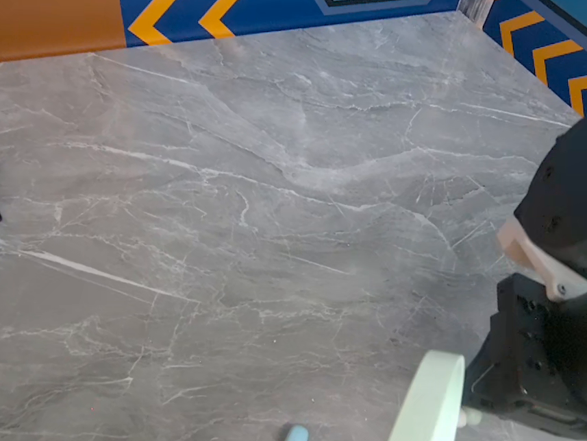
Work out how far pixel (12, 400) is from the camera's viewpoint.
32.0 cm.
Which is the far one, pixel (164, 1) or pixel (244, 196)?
Pixel (164, 1).
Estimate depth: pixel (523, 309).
22.8 cm.
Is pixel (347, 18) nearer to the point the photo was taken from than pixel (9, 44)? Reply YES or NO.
NO.
